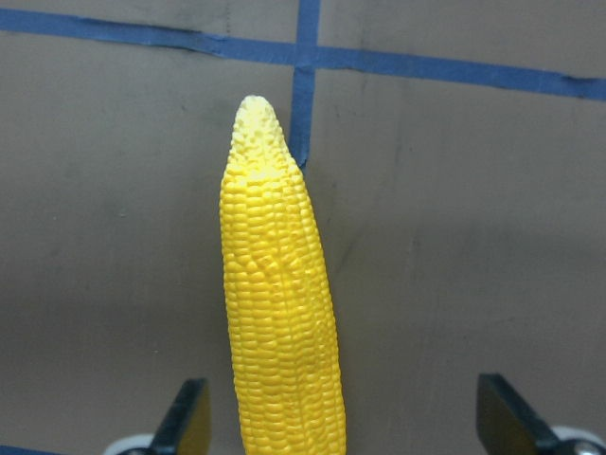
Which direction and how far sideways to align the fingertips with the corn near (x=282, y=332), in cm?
2.2 cm left

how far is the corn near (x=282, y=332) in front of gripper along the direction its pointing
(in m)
0.028 m

